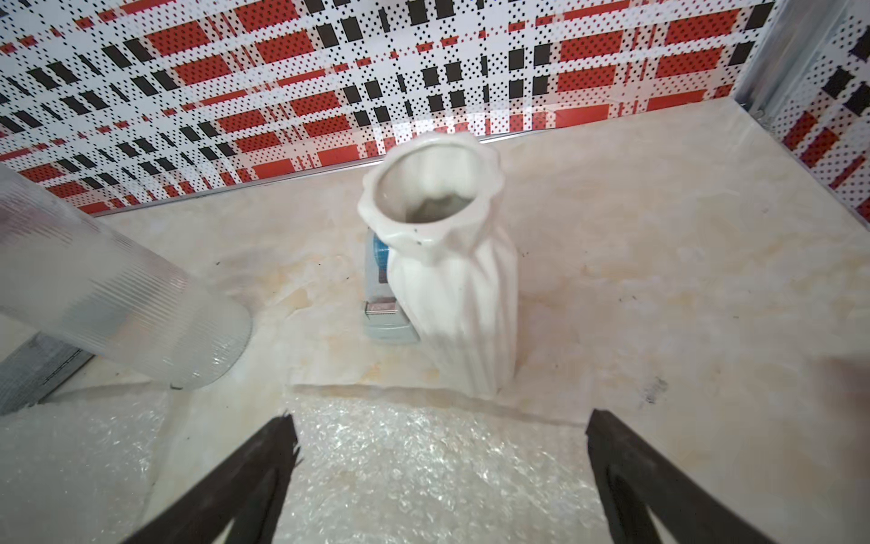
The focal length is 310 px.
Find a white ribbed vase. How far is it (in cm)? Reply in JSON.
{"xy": [430, 201], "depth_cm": 13.4}
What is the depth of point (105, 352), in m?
0.230
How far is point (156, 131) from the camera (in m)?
0.440
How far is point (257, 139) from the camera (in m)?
0.458
